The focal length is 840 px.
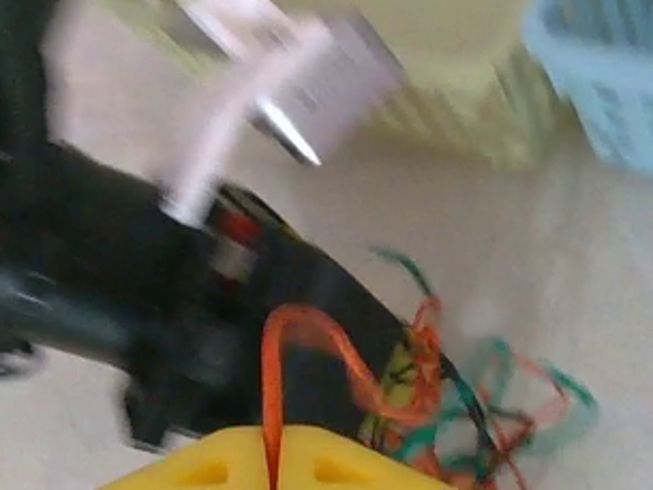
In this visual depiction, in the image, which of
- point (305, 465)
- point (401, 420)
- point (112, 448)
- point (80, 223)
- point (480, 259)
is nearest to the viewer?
point (305, 465)

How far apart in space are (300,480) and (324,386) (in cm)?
16.5

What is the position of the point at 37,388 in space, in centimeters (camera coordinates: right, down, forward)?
(-13.2, 6.5, 38.4)

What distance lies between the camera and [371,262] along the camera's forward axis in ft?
1.117

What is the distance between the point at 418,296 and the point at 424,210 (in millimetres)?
37

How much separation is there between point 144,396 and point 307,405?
4.6cm

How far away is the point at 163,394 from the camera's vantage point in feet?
0.716

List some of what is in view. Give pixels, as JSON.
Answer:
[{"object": "single orange strand", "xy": [275, 360]}]

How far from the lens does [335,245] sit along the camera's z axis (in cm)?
35.1

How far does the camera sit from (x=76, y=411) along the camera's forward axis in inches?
14.50

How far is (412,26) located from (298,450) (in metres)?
0.324

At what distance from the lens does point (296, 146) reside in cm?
23.7

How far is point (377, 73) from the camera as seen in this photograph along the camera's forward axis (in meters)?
0.238

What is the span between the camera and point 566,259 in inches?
12.15

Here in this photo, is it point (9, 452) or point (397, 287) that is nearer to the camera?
point (397, 287)

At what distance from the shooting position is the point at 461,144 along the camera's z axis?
0.329m

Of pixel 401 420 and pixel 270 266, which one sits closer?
pixel 270 266

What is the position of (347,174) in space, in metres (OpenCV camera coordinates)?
(0.009, -0.031, 0.364)
